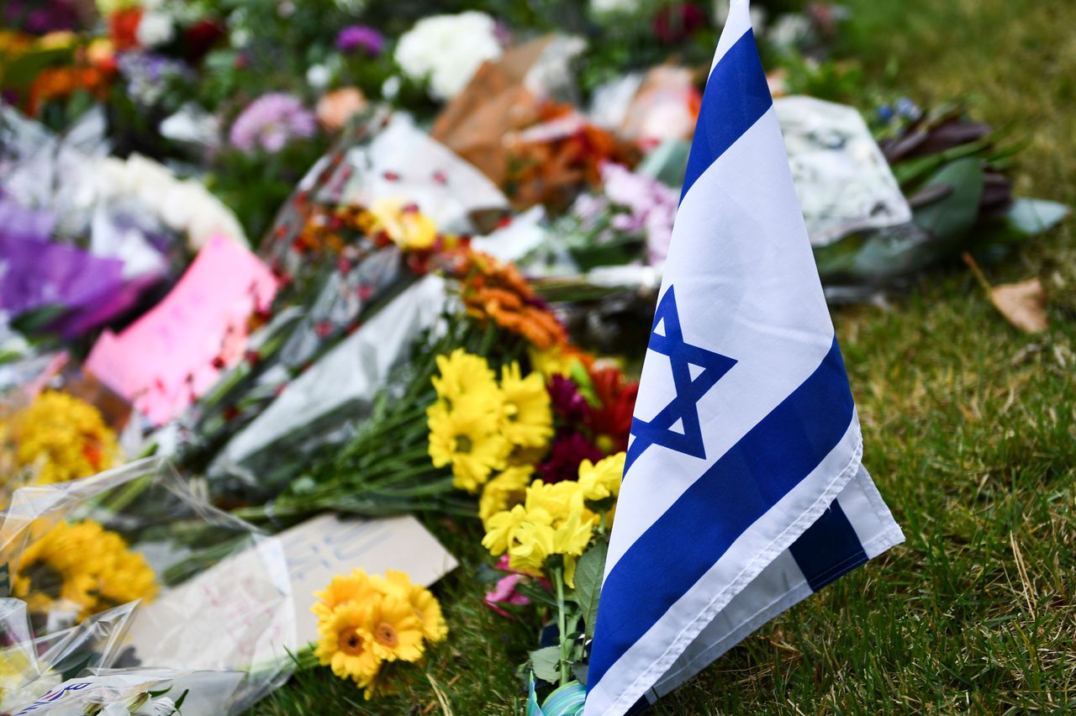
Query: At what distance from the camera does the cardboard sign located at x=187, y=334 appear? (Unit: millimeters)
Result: The cardboard sign located at x=187, y=334 sits about 1195 mm away.
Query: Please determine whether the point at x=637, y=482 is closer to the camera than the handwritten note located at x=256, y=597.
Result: yes
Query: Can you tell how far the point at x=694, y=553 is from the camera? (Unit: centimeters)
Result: 70.0 cm.
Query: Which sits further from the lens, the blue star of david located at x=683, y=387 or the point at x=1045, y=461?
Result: I'd go with the point at x=1045, y=461.
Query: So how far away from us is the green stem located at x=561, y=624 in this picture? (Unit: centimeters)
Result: The camera is 75.8 cm from the green stem located at x=561, y=624.
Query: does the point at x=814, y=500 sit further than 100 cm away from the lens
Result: no
